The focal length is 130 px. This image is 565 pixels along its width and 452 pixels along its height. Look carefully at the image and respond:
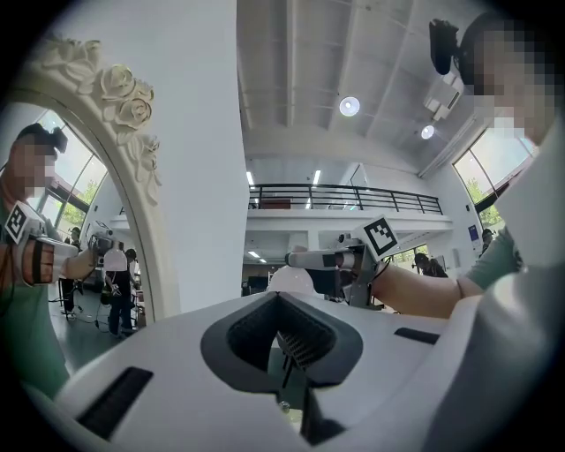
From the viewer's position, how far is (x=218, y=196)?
45.5cm

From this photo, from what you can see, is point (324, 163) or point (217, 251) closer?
point (217, 251)

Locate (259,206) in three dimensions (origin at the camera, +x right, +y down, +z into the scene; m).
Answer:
(-0.553, -0.498, 3.194)

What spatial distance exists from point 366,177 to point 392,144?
2046 mm

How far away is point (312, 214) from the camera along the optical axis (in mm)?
2865

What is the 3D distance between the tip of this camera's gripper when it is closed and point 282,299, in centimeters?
1.8

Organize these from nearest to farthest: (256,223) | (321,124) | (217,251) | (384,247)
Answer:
(384,247) → (217,251) → (256,223) → (321,124)

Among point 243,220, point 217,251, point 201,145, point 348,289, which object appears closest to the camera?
point 348,289

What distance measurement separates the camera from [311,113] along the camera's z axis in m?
3.478

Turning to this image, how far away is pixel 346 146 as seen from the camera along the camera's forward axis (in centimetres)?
387.0

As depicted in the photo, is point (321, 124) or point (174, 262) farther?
point (321, 124)

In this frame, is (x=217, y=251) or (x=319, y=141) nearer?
(x=217, y=251)

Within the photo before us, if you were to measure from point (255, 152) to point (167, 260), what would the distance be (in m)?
4.530

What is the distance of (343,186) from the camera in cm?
347.2

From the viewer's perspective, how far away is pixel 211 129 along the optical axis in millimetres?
334

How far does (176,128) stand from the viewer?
0.618ft

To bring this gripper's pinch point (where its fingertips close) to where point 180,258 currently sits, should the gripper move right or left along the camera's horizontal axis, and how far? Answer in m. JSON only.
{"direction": "left", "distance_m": 0.224}

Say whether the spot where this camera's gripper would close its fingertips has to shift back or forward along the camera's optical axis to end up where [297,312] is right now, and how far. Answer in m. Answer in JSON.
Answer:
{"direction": "back", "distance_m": 0.031}

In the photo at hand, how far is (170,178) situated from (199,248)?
0.194m

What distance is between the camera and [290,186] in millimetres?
3421

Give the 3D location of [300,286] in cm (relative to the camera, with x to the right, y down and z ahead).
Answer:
(2.9, 9.2, 19.3)

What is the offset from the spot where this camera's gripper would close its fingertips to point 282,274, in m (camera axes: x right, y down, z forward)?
(-0.008, 0.022, 0.094)

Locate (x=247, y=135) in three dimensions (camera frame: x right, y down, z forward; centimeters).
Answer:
(-115.6, -308.9, 393.8)

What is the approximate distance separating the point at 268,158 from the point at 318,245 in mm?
3295

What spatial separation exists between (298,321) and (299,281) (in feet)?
0.409

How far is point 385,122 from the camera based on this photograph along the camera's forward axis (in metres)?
3.255

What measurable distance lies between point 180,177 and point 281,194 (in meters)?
3.243
